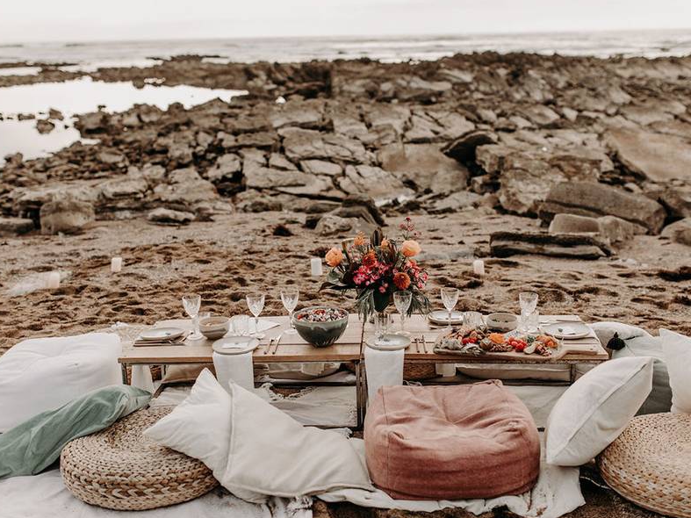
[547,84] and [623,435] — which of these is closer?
[623,435]

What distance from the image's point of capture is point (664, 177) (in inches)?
497

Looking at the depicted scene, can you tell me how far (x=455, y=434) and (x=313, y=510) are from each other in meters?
0.80

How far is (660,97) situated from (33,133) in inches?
695

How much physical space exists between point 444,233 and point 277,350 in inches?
223

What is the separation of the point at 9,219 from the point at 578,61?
21270 mm

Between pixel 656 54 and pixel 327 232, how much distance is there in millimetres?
38121

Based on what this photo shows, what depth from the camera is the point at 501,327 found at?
441 centimetres

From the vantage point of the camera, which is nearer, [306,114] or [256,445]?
[256,445]

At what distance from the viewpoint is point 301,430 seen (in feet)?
12.5

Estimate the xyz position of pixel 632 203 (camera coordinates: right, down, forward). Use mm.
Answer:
(3930, -763, 9485)

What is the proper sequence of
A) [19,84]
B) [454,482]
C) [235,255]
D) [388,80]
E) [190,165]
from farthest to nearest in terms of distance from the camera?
[19,84] → [388,80] → [190,165] → [235,255] → [454,482]

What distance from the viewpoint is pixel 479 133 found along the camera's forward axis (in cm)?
1348

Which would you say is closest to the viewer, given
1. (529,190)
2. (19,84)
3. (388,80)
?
(529,190)

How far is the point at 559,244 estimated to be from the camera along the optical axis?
8.28m

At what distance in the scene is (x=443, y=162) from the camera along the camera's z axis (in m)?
13.6

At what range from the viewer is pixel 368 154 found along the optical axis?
14089mm

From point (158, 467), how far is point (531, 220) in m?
7.86

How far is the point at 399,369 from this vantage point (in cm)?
413

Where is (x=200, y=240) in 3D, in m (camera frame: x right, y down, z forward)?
(-1.93, -0.25, 9.29)

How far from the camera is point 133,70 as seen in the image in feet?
128

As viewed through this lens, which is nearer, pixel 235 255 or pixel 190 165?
pixel 235 255

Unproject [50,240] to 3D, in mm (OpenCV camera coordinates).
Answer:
(-4017, -257, 9533)
